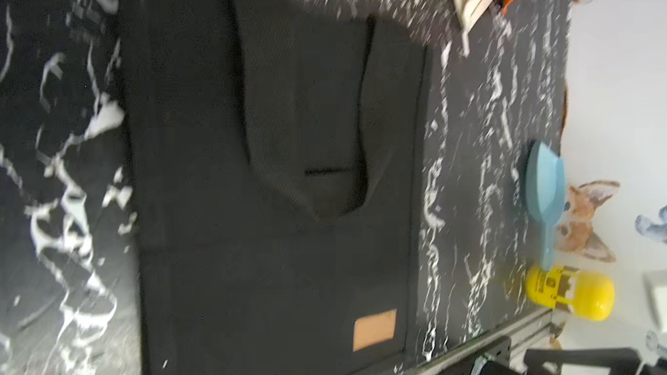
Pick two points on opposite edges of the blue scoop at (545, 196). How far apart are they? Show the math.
True size ≈ 20.7 cm
Endpoints: (545, 144), (545, 270)
Apparent size = 270 - 144 = 126 px
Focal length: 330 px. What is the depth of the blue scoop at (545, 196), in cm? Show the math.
Depth = focal length * true size / apparent size = 330 * 20.7 / 126 = 54.2 cm
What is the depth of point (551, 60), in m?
0.58
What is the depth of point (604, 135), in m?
0.63
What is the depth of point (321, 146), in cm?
28.5
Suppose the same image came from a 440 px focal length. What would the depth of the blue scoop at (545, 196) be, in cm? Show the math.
Depth = focal length * true size / apparent size = 440 * 20.7 / 126 = 72.3 cm
